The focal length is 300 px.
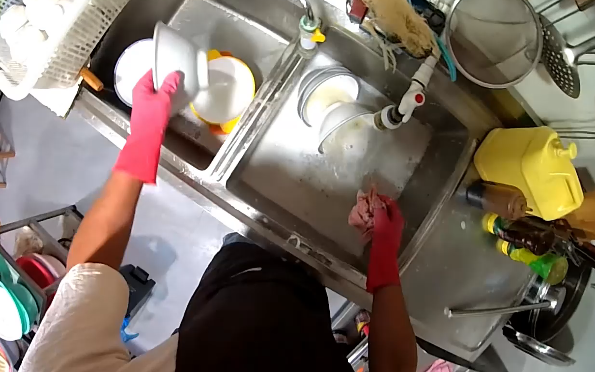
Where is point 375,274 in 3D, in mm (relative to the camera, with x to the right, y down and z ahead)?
(162, 179, 570)

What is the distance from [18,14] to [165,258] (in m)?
1.357

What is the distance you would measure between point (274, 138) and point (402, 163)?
41.8 centimetres

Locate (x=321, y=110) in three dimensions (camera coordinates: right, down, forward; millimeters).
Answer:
(74, -222, 864)

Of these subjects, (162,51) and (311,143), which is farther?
(311,143)

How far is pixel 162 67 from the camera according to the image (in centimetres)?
41.8

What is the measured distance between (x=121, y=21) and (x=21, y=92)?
0.376 m

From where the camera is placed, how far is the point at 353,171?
2.987 feet

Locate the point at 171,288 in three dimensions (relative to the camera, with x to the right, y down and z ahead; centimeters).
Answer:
(-68.6, 59.8, 150.5)

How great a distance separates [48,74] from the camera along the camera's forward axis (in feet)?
1.444

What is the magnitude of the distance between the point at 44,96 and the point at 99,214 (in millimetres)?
541

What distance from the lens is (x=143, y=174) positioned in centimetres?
40.0

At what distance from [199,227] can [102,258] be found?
1.066m

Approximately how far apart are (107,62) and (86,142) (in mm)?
909

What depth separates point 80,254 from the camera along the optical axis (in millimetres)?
341

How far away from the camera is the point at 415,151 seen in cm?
91.1

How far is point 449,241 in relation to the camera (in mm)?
700

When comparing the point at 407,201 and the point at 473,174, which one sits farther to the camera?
the point at 407,201

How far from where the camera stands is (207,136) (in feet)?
3.004

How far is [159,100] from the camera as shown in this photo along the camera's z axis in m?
0.405

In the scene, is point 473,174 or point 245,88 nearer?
point 473,174
